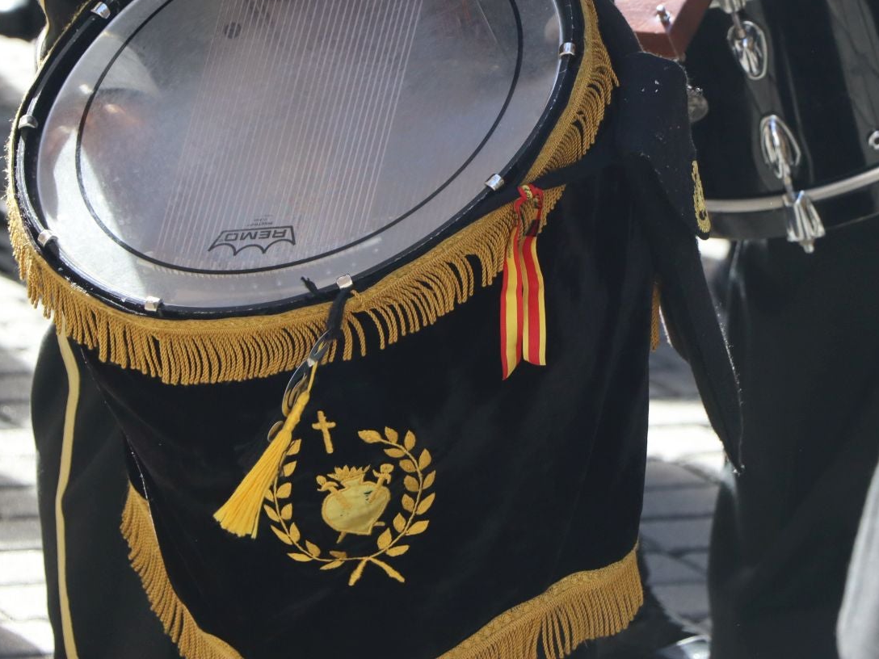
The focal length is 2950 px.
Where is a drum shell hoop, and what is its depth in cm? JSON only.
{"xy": [379, 284], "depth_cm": 152.8}
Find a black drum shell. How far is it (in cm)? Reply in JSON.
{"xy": [856, 10], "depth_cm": 197.7}
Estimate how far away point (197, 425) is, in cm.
158.8
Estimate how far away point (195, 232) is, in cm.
159.5
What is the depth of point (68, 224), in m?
1.602
